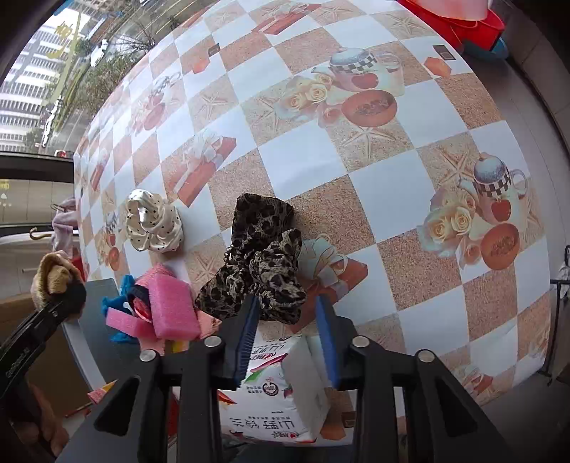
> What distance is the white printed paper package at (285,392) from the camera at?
about 0.135 m
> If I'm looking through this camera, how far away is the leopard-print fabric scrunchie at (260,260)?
about 0.137 m
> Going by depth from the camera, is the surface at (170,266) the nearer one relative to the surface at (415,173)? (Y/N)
N
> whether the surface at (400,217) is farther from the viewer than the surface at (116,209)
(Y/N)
N
